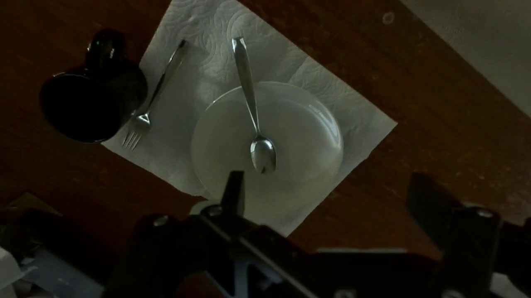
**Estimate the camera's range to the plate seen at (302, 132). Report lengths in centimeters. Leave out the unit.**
43

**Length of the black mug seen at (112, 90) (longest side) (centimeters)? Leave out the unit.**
12

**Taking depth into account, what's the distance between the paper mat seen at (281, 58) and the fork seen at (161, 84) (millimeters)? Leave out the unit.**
165

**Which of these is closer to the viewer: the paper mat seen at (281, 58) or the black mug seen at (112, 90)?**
black mug

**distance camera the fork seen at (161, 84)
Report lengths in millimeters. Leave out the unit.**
408

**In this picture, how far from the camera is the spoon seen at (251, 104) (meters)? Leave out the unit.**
0.40

